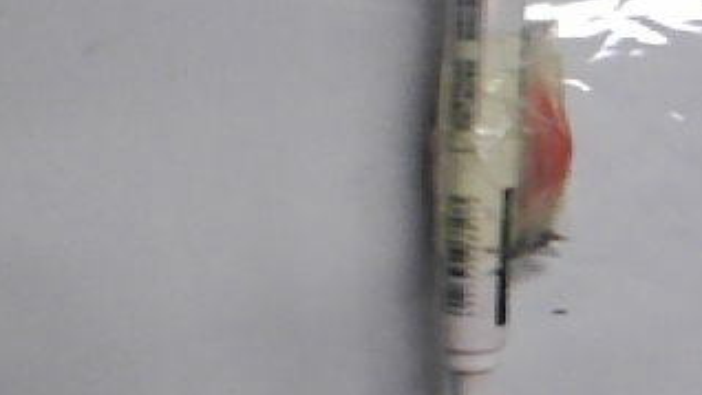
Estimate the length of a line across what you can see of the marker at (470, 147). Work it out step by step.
Physical span ≈ 1.6 cm
Endpoints: (438, 147), (522, 149)
Span in pixels = √((522 - 438)² + (149 - 147)²) = 84 px
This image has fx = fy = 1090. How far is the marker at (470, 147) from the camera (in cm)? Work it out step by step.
Distance = focal length · physical span / span in pixels = 1090 · 1.6 / 84 = 20.8 cm
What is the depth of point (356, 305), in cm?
23.5
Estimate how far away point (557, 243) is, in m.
0.24
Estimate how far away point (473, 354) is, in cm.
21.8
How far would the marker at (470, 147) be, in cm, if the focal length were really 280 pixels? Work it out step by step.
Distance = focal length · physical span / span in pixels = 280 · 1.6 / 84 = 5.3 cm
